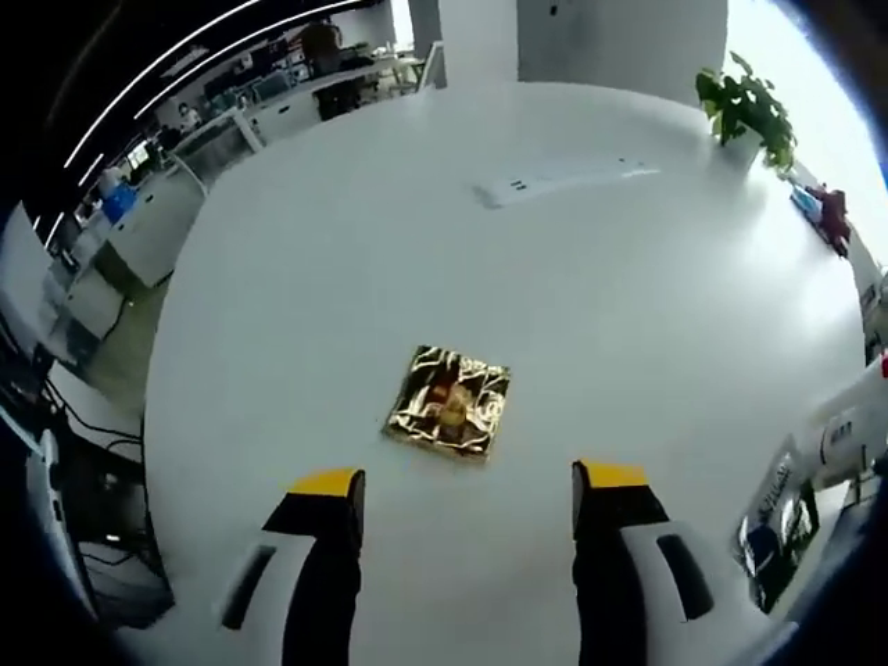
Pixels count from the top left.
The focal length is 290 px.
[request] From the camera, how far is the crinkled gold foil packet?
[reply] approx. 0.168 m
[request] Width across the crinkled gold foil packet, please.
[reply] approx. 0.060 m
